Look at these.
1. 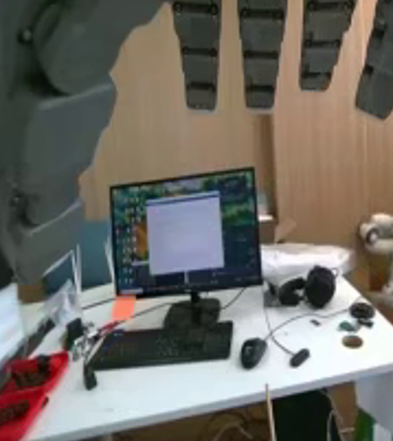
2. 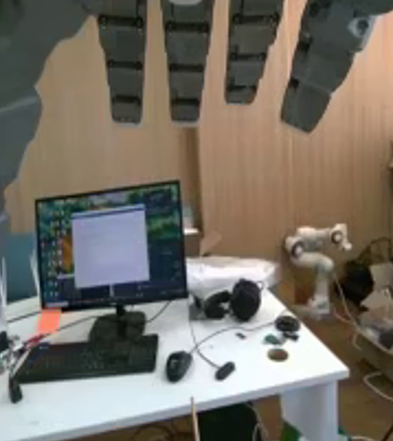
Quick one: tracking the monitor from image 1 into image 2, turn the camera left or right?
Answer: left
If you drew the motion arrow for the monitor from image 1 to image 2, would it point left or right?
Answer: left
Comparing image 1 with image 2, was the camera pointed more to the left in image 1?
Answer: yes
